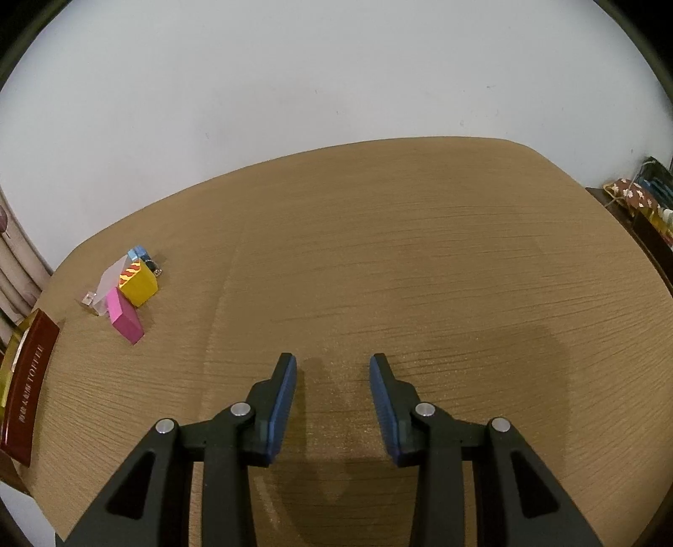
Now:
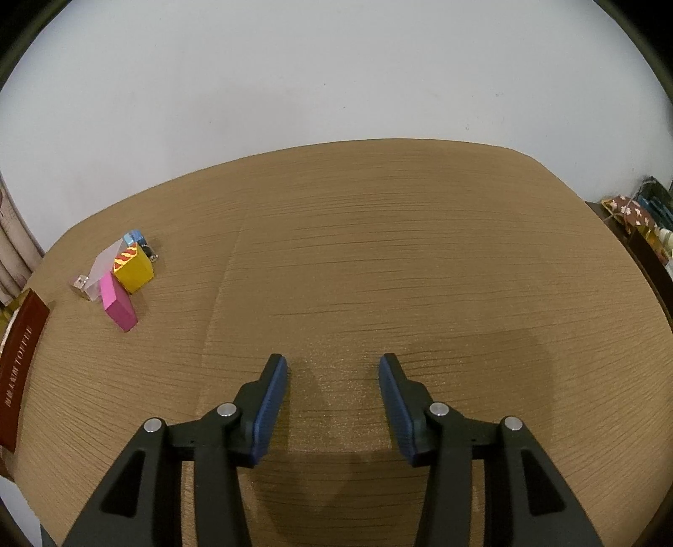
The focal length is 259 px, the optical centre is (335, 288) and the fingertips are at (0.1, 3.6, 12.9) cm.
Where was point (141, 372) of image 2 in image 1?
[148, 381]
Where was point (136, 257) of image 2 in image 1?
[140, 272]
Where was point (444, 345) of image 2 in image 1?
[441, 344]
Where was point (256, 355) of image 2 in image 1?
[257, 361]
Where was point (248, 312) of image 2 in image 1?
[246, 320]
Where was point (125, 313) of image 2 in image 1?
[132, 326]
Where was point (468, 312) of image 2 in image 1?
[464, 309]
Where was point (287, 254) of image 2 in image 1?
[282, 263]
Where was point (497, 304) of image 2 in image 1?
[494, 300]
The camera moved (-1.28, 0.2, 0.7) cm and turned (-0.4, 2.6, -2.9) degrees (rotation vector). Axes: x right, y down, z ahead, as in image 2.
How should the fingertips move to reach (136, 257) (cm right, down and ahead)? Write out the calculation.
Match in image 1: (140, 272)
Lens distortion: too large to triangulate
Depth by eye ≈ 18.7 cm
Right of the camera ≈ -18.5 cm
Down from the camera ≈ -2.9 cm
From the fingertips = (right, down, depth) - fingertips = (-18.5, -2.9, 18.7) - (0.1, 3.6, 12.9) = (-18.6, -6.5, 5.8) cm
If I closed now, would that point be between the fingertips? no
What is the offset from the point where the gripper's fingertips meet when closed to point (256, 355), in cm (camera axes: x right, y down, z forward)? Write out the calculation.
Match in image 1: (257, 361)
Lens distortion: too large to triangulate
Depth by eye ≈ 15.1 cm
Right of the camera ≈ -4.9 cm
Down from the camera ≈ 4.1 cm
From the fingertips = (right, down, depth) - fingertips = (-4.9, 4.1, 15.1) - (0.1, 3.6, 12.9) = (-5.0, 0.5, 2.2) cm
If I closed now, would that point be between the fingertips? no
